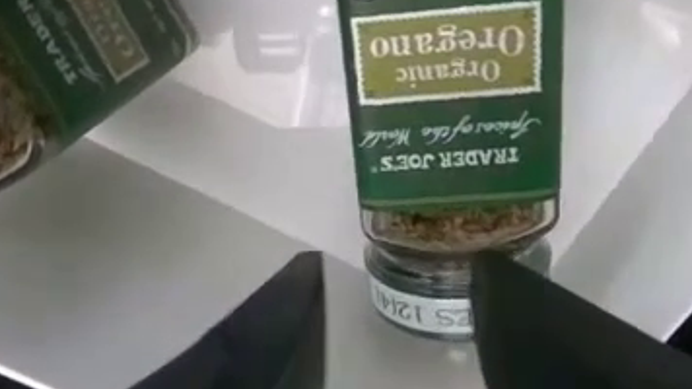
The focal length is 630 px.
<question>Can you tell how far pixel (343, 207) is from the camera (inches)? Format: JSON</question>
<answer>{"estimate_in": 7.5}</answer>
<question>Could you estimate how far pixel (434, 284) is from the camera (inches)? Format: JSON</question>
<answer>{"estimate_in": 5.3}</answer>
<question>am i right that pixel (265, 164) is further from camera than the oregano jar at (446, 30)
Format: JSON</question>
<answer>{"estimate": true}</answer>
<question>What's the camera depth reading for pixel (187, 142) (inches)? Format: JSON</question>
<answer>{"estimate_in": 7.3}</answer>
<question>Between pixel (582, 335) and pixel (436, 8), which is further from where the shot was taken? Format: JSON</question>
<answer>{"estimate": "pixel (436, 8)"}</answer>
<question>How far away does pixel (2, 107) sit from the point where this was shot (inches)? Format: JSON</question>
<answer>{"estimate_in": 3.9}</answer>
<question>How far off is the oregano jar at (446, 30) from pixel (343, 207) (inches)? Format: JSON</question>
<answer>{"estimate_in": 3.4}</answer>
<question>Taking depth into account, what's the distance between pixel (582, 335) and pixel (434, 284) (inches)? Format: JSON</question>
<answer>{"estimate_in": 2.5}</answer>
